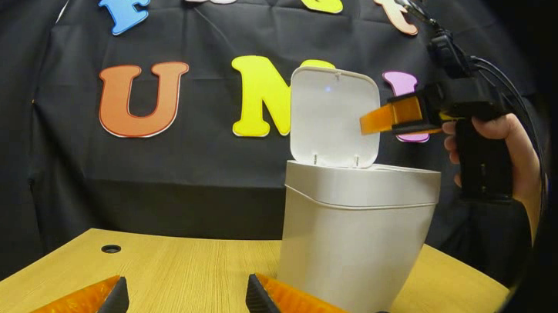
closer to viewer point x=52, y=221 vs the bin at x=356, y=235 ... The bin at x=356, y=235.
